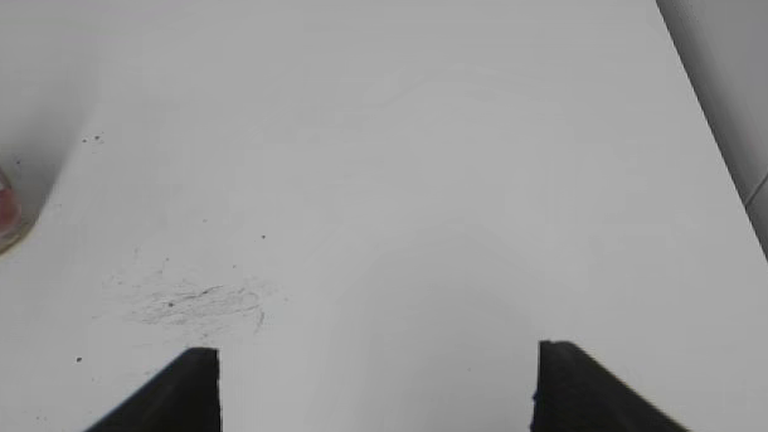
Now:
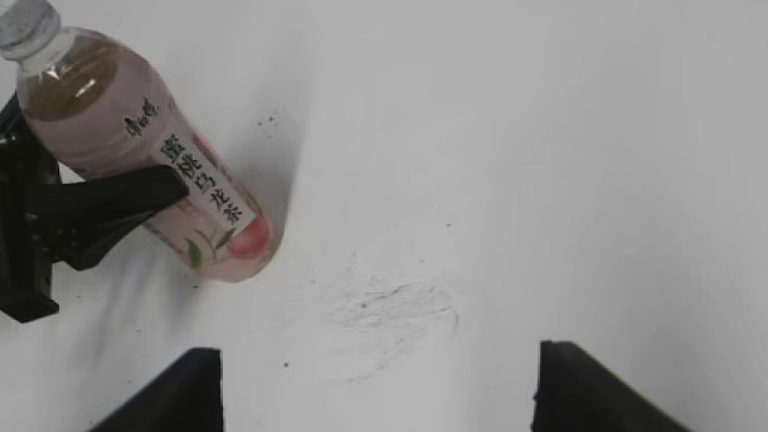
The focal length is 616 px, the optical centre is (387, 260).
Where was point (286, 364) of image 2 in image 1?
[79, 359]
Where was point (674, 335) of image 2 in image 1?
[449, 330]
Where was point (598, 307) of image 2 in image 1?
[389, 307]
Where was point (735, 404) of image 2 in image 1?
[496, 384]
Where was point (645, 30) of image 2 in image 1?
[437, 102]
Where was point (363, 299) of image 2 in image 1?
[171, 298]
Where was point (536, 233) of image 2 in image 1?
[341, 247]
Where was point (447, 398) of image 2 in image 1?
[246, 387]
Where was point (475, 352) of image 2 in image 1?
[277, 345]
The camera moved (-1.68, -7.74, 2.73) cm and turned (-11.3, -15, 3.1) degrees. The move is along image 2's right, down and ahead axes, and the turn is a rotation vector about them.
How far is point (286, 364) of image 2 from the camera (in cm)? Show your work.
Same point in image 1: (79, 359)
Lens distortion: small
Without the rotation = (79, 359) rotated by (11.3, 15, -3.1) degrees = (266, 244)
Shift in y = 244 - 364 = -120 px
Pixels from centre = 244 - 260 = -16 px
Depth = (focal length · move down - pixels from centre · move ahead) / shift = (616 · (-7.74) - (-16) · 2.73) / (-120) = (-4767.84 - (-43.68)) / (-120) = -4724.16 / (-120) = 39.4 cm
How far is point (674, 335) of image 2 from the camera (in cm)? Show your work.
Same point in image 1: (449, 330)
Lens distortion: small
Without the rotation = (449, 330) rotated by (11.3, 15, -3.1) degrees = (621, 200)
Shift in y = 200 - 335 = -135 px
Pixels from centre = 200 - 260 = -60 px
Depth = (focal length · move down - pixels from centre · move ahead) / shift = (616 · (-7.74) - (-60) · 2.73) / (-135) = (-4767.84 - (-163.8)) / (-135) = -4604.04 / (-135) = 34.1 cm
